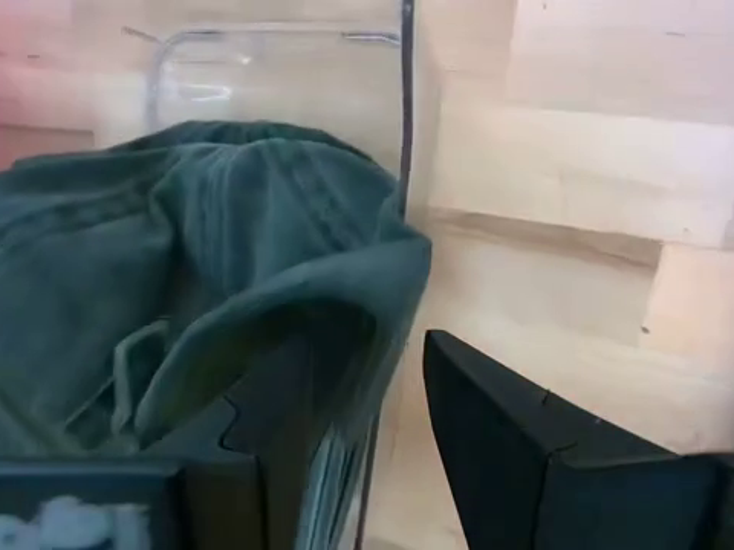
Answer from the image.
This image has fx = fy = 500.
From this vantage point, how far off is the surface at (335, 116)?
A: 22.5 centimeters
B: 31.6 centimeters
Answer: A
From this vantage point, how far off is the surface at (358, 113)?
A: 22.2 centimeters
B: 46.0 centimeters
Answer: A
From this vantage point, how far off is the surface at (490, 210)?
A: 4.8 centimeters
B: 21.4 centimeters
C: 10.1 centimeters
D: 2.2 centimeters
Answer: B
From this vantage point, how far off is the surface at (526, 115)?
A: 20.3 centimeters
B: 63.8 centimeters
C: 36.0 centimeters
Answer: A
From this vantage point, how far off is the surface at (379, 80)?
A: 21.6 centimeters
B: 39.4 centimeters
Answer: A
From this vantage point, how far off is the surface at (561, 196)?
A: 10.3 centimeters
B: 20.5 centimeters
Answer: B
